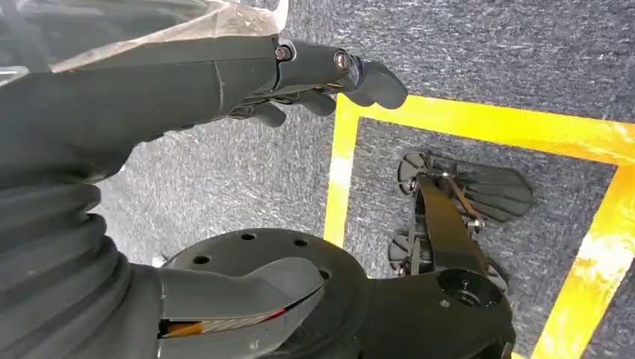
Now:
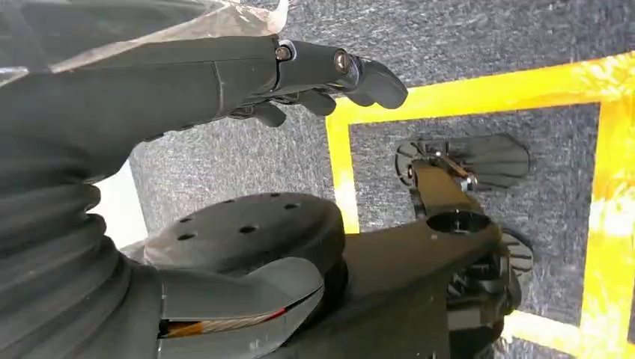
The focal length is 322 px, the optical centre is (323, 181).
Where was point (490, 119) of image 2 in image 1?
[505, 151]
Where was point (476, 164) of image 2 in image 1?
[478, 193]
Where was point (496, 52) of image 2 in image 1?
[532, 87]
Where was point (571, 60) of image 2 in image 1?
[603, 117]
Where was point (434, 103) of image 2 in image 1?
[453, 120]
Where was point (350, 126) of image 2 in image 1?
[361, 118]
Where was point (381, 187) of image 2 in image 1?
[377, 187]
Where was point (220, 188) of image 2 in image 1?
[211, 143]
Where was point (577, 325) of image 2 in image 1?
[528, 357]
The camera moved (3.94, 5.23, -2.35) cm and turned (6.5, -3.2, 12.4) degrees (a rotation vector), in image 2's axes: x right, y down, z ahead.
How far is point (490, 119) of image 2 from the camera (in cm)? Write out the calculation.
Match in image 1: (505, 151)
Lens distortion: small
Corrected for the turn = (505, 151) rotated by (-6.5, 3.2, -12.4) degrees = (520, 146)
Parallax in x = 520 − 490 = 30 px
Pixels from centre = 520 − 323 = 197 px
Depth = (focal length × move right − pixels from centre × move ahead) ÷ parallax = (322 × 3.94 − 197 × (-2.35)) ÷ 30 = (1268.68 − (-462.95)) ÷ 30 = 1731.63 ÷ 30 = 57.7 cm
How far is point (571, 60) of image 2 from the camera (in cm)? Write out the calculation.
Match in image 1: (603, 117)
Lens distortion: small
Corrected for the turn = (603, 117) rotated by (-6.5, 3.2, -12.4) degrees = (611, 90)
Parallax in x = 611 − 571 = 40 px
Pixels from centre = 611 − 323 = 288 px
Depth = (focal length × move right − pixels from centre × move ahead) ÷ parallax = (322 × 3.94 − 288 × (-2.35)) ÷ 40 = (1268.68 − (-676.8)) ÷ 40 = 1945.48 ÷ 40 = 48.6 cm
